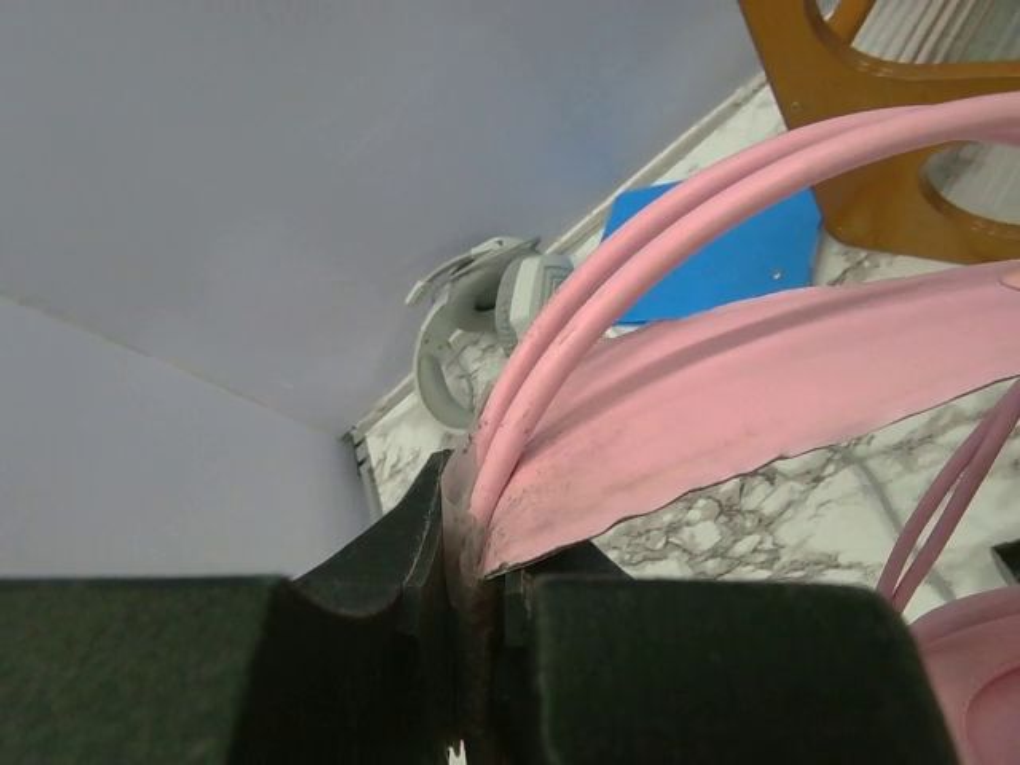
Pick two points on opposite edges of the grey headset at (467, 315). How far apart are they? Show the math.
True size ≈ 19.0 cm
Opposite edges: (417, 392), (518, 239)
Apparent size = √((518 - 417)² + (392 - 239)²) = 183 px
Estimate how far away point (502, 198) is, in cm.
65.2
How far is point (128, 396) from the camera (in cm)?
58.9
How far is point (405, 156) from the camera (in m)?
0.584
